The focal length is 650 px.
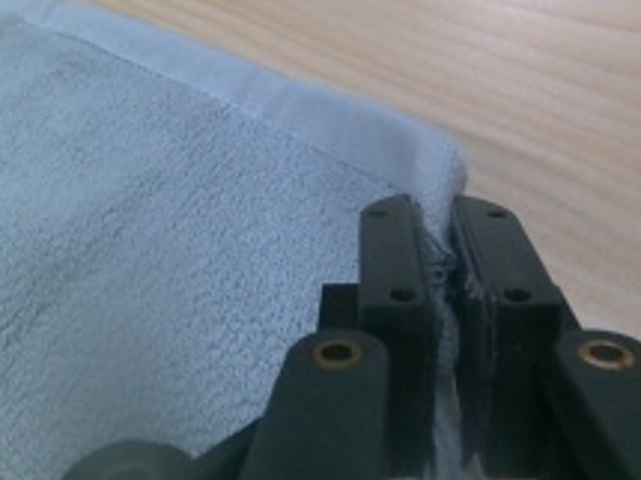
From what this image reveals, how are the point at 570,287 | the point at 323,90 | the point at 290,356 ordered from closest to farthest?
the point at 290,356 < the point at 570,287 < the point at 323,90

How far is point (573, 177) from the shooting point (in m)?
0.15

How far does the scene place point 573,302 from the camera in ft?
0.43

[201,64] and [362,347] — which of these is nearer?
[362,347]

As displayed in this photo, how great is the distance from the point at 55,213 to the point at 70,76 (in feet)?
0.22

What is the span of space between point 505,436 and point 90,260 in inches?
5.39

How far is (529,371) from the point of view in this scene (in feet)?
0.25

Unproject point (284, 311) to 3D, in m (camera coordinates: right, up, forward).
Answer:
(-0.008, -0.016, 0.152)

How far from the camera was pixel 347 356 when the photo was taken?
2.84 inches

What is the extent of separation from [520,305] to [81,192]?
0.518 feet

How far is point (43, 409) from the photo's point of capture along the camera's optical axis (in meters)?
0.17

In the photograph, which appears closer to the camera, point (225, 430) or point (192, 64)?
point (225, 430)

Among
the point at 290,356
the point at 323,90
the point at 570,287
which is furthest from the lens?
the point at 323,90

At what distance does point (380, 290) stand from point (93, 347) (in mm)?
113

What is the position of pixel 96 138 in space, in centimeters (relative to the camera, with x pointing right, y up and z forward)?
(-7.1, 3.3, 21.3)

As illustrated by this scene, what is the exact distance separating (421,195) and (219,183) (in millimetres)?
64

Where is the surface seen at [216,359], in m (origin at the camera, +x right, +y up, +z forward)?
(-0.023, -0.027, 0.152)

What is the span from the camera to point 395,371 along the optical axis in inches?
3.07

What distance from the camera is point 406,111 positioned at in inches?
6.88

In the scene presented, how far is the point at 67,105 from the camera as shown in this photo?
229mm

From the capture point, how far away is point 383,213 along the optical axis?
109 millimetres
